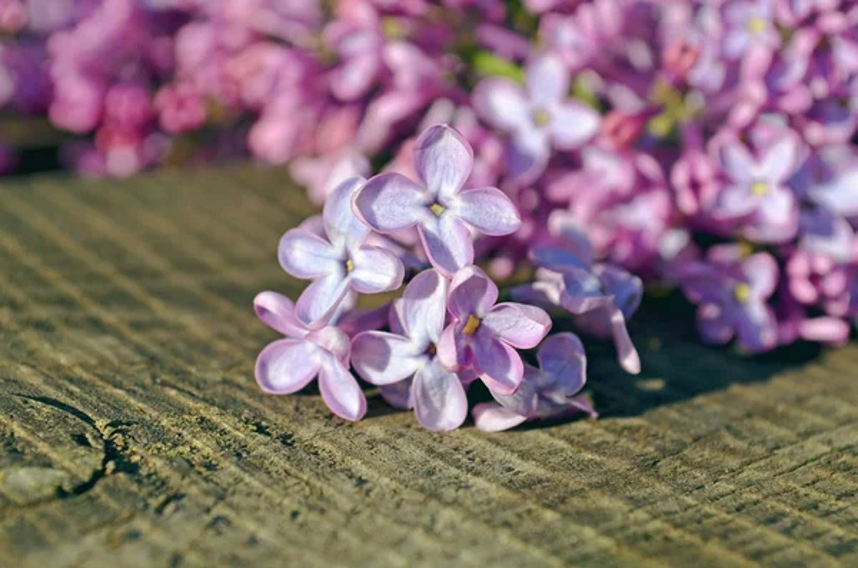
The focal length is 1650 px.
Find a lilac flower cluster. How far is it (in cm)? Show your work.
Pixel: (432, 302)
Endpoints: (260, 294), (627, 336)
Span in pixels = sqrt((627 - 260)**2 + (336 - 294)**2) = 369 px
True span ~ 4.3 cm
Depth = focal length * true span / span in pixels = 1650 * 4.3 / 369 = 19.2 cm
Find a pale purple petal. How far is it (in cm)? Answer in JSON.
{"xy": [442, 160], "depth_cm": 19.3}
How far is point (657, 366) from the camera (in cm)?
22.8
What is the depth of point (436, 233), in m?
0.189
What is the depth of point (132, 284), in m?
0.244
